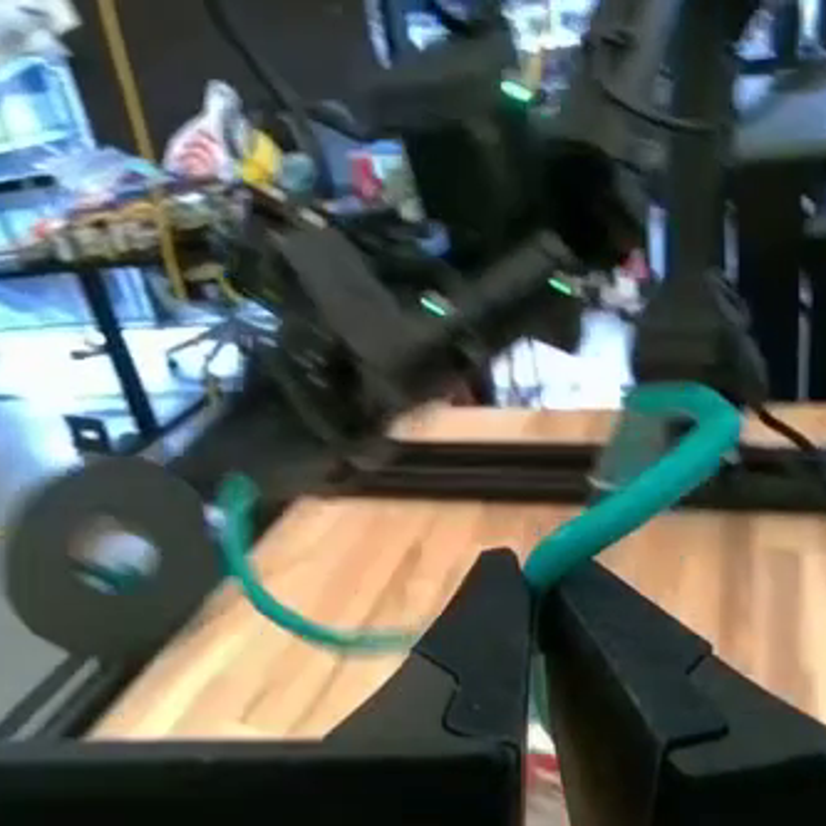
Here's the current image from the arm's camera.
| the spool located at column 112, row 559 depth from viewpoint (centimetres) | 27 |
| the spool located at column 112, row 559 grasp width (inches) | 3 |
